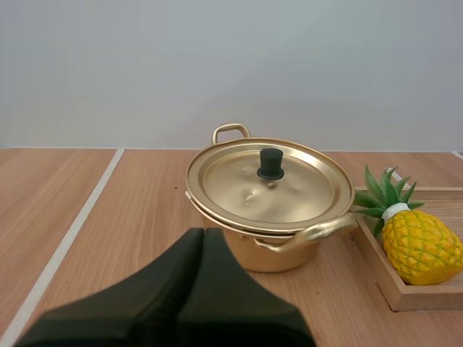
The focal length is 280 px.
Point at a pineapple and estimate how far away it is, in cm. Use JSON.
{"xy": [423, 249], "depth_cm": 23.4}
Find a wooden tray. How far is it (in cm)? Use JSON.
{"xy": [444, 202], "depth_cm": 37.6}
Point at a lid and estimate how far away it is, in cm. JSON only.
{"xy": [269, 186], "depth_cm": 27.3}
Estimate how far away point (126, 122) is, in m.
0.465
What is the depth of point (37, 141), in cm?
47.2
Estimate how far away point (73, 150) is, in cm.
48.0
